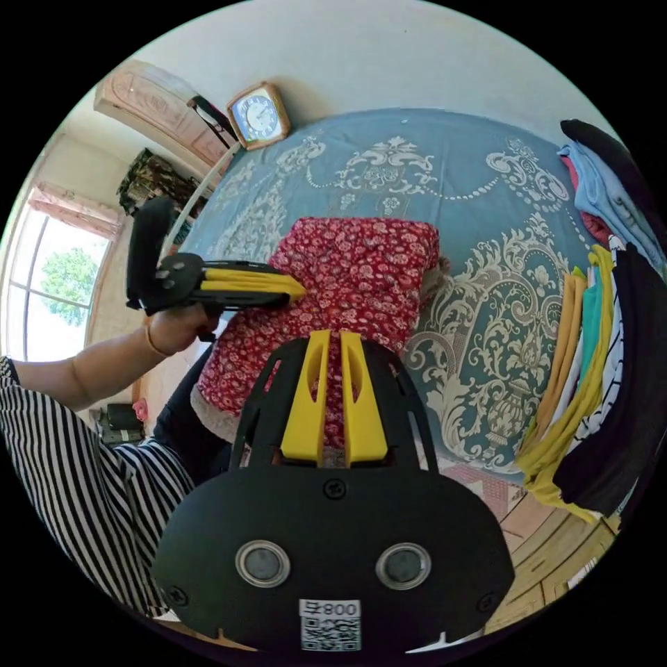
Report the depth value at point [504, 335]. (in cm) 20.9 cm
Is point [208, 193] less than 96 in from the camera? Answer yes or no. Yes
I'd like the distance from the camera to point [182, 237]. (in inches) 62.8 in
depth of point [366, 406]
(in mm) 75 mm
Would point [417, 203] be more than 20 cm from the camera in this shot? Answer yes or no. Yes
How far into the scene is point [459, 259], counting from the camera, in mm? 249 mm
